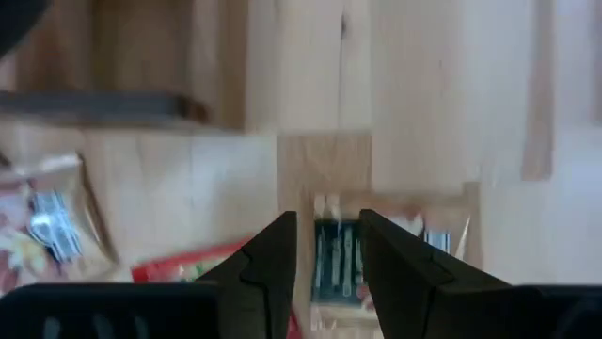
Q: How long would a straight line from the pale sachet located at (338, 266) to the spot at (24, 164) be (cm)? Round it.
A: 16
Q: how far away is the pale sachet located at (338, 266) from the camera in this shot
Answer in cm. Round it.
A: 15
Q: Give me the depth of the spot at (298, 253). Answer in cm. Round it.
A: 15
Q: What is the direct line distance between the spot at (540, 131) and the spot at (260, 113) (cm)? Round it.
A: 13
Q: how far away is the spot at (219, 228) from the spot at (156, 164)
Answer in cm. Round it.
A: 4
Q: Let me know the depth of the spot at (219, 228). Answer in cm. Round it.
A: 15
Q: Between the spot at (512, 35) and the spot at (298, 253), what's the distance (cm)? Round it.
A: 14
